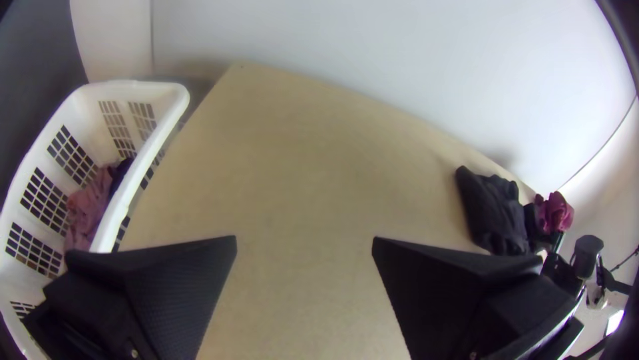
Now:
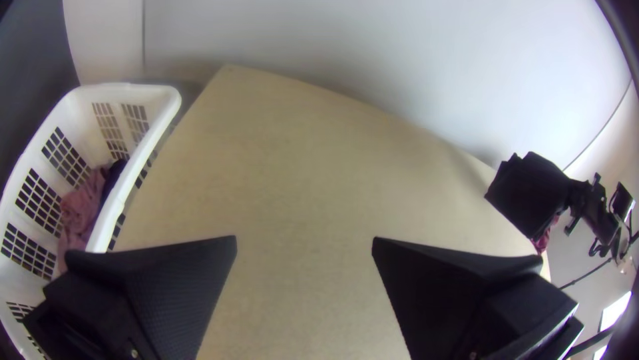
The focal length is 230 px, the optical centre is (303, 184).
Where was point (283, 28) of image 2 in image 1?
[293, 25]
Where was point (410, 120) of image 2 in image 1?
[422, 119]
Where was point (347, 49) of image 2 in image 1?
[358, 46]
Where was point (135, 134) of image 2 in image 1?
[142, 132]
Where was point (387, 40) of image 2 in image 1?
[399, 37]
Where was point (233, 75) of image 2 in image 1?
[242, 72]
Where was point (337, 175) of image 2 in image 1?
[348, 176]
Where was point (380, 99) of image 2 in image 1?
[392, 97]
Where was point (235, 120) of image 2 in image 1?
[244, 118]
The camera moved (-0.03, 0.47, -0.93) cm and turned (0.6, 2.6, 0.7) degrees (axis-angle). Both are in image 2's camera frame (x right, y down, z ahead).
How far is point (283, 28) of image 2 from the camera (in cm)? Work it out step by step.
Match in image 1: (293, 25)
Lens distortion: too large to triangulate
Depth by eye: about 47.0 cm
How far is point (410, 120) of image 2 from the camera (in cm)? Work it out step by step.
Match in image 1: (422, 119)
Lens distortion: too large to triangulate
Depth by eye: about 63.9 cm
